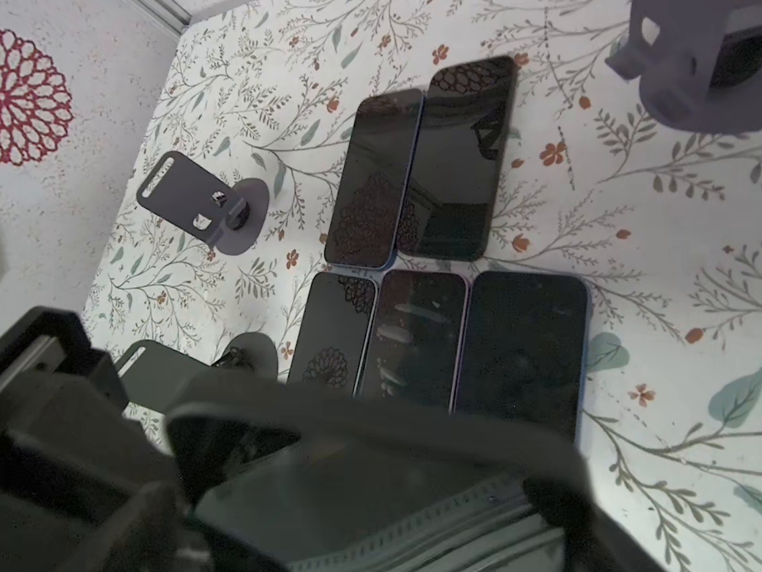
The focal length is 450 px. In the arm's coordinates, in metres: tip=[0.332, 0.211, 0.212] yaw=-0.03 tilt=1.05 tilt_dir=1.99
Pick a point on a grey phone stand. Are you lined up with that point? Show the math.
Grey phone stand: pixel (745, 86)
Going straight down, the gripper lands at: (581, 488)
Offset right in the image ≈ 0.122 m
Offset up in the image ≈ 0.185 m
Image right, in the arm's axes = (cos(yaw), sin(yaw)) = (cos(-0.03), sin(-0.03)) = (1.000, -0.030)
Image up, in the arm's axes = (-sin(yaw), cos(yaw)) = (0.030, 1.000)
Move = offset right · image right + offset up · image up = 0.122 · (1.000, -0.030) + 0.185 · (0.030, 1.000) = (0.128, 0.181) m
Target = tip + move = (0.332, 0.211) + (0.128, 0.181) = (0.460, 0.392) m
Length of the move = √(0.128² + 0.181²) = 0.222 m
Lined up (within 0.02 m)? 0.222 ≥ 0.02, so no
